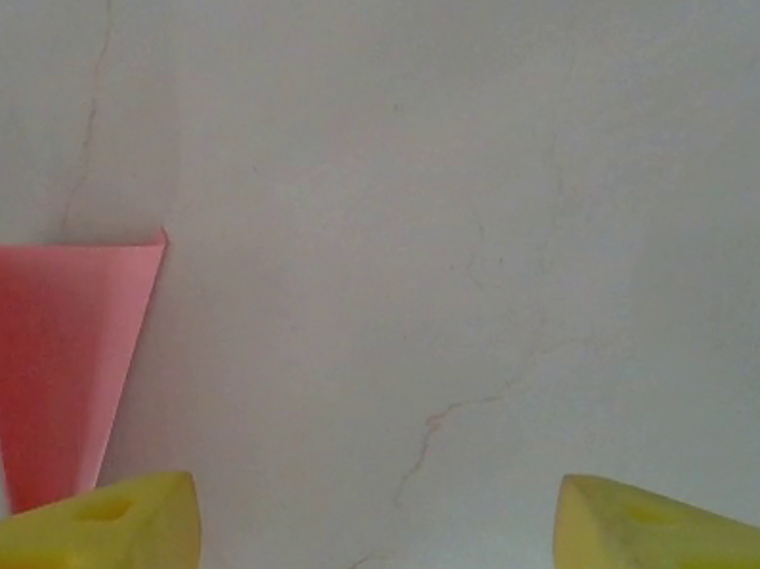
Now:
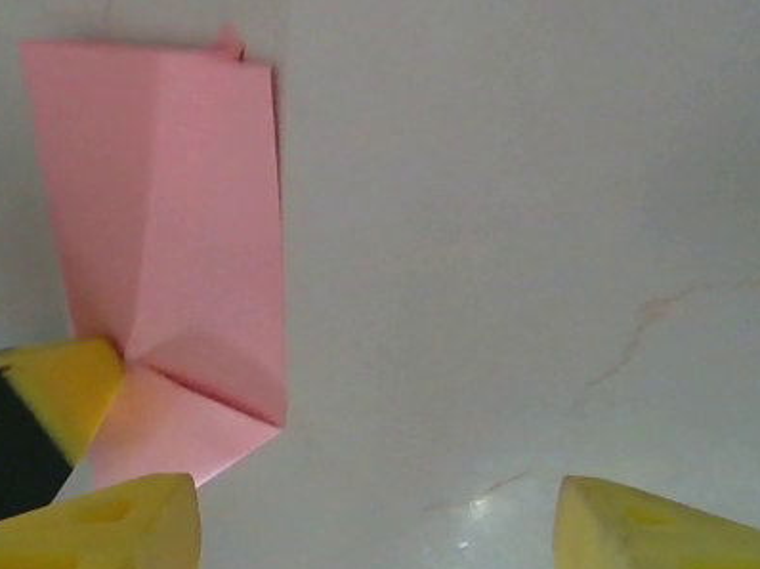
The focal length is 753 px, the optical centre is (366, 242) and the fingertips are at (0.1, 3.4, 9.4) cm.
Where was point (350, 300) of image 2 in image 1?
[240, 439]
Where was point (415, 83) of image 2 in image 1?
[275, 279]
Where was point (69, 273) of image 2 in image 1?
[7, 443]
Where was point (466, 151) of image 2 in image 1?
[310, 324]
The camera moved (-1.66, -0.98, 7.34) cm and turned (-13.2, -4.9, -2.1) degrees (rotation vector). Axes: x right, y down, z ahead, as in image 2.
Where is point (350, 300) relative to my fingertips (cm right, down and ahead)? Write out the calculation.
Same point in image 1: (240, 439)
Lens distortion: small
Corrected for the turn = (240, 439) rotated by (13.2, 4.9, 2.1) degrees = (305, 257)
Parallax in x = 305 - 350 = -45 px
Pixels from centre = 305 - 366 = -61 px
Depth = (focal length * move right - pixels from centre * move ahead) / parallax = (753 * (-1.66) - (-61) * 7.34) / (-45) = (-1249.98 - (-447.74)) / (-45) = -802.24 / (-45) = 17.8 cm
Right of the camera = (x - centre x) * depth / focal length = (350 - 366) * 17.8 / 753 = -0.4 cm
Down from the camera = (y - centre y) * depth / focal length = (300 - 242) * 17.8 / 753 = 1.4 cm
From the fingertips = (right, down, depth) - fingertips = (-0.4, 1.4, 17.8) - (0.1, 3.4, 9.4) = (-0.5, -2.0, 8.4) cm
Between the fingers? no
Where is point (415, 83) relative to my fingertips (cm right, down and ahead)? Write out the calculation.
Same point in image 1: (275, 279)
Lens distortion: small
Corrected for the turn = (275, 279) rotated by (13.2, 4.9, 2.1) degrees = (341, 102)
Parallax in x = 341 - 415 = -74 px
Pixels from centre = 341 - 366 = -25 px
Depth = (focal length * move right - pixels from centre * move ahead) / parallax = (753 * (-1.66) - (-25) * 7.34) / (-74) = (-1249.98 - (-183.5)) / (-74) = -1066.48 / (-74) = 14.4 cm
Right of the camera = (x - centre x) * depth / focal length = (415 - 366) * 14.4 / 753 = 0.9 cm
Down from the camera = (y - centre y) * depth / focal length = (83 - 242) * 14.4 / 753 = -3.0 cm
From the fingertips = (right, down, depth) - fingertips = (0.9, -3.0, 14.4) - (0.1, 3.4, 9.4) = (0.8, -6.4, 5.0) cm
Between the fingers? no
